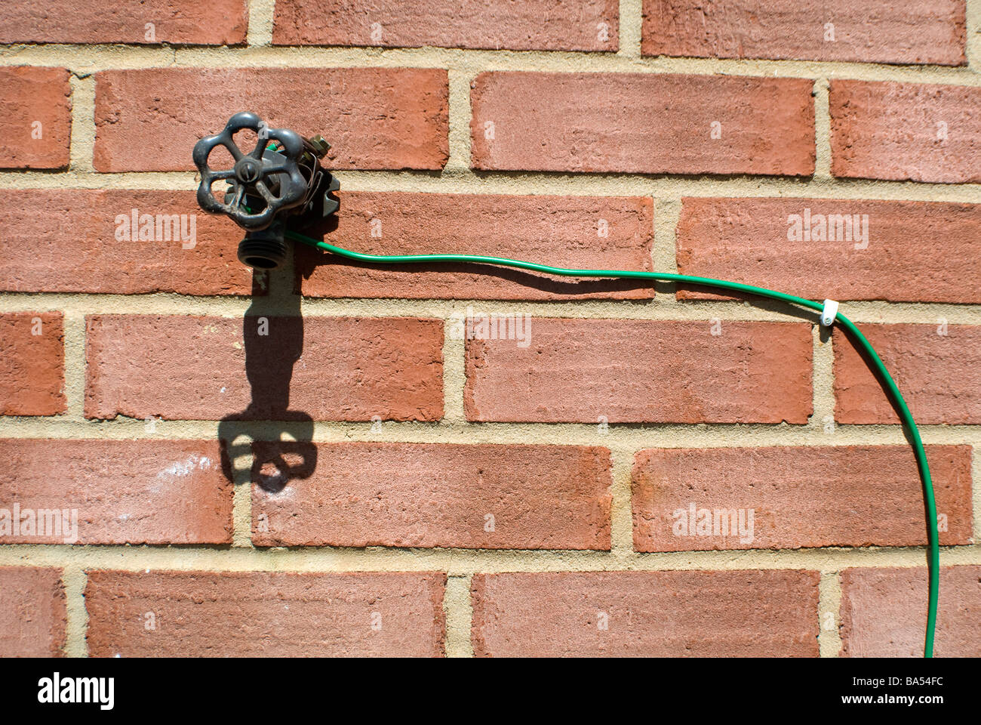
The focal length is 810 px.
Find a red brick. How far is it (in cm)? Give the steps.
Position in the image: (274, 368)
Opposite edges: (88, 368), (441, 368)
Size in the image = 441 − 88 = 353 px
Real size ≈ 20.4 cm
Depth = focal length × real size / size in the image = 810 × 20.4 / 353 = 46.8 cm
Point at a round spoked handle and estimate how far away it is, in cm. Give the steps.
Position in the image: (252, 171)
Opposite edges: (199, 172), (301, 172)
Size in the image = 301 − 199 = 102 px
Real size ≈ 5.3 cm
Depth = focal length × real size / size in the image = 810 × 5.3 / 102 = 42.1 cm
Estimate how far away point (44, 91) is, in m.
0.472
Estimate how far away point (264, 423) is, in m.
0.466
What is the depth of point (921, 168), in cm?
48.0
